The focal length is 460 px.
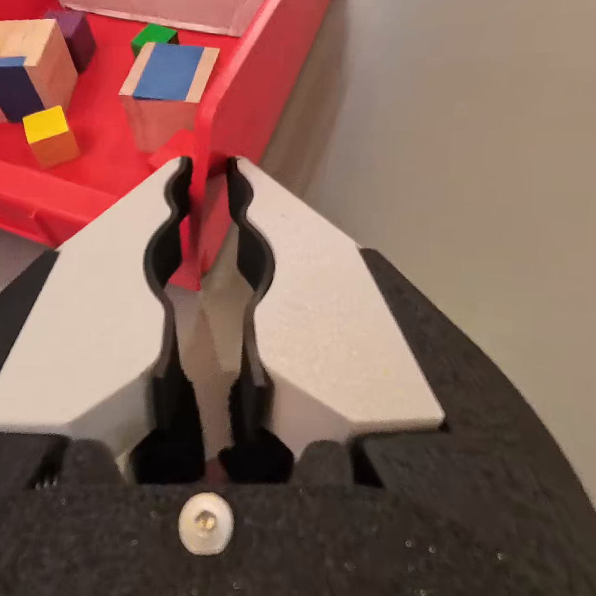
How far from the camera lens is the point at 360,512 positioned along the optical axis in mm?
58

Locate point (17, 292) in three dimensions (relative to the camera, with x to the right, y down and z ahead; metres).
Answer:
(-0.052, -0.001, 0.078)

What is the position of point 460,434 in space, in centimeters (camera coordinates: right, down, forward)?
(2.1, 1.7, 7.2)

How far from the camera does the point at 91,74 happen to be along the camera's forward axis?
230 mm

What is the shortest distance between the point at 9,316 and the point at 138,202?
0.040 meters

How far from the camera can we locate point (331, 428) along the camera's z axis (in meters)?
0.071

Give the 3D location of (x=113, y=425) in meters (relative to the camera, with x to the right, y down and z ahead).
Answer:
(-0.028, 0.018, 0.068)

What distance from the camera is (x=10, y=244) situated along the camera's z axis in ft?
0.629

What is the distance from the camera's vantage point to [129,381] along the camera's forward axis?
0.226ft

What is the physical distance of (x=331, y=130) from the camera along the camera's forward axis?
0.760 feet

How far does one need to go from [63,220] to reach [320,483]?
0.394ft

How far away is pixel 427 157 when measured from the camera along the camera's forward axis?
228 mm

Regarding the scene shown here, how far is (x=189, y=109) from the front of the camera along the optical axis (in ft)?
0.597

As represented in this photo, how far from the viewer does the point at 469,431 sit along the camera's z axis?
7.2cm
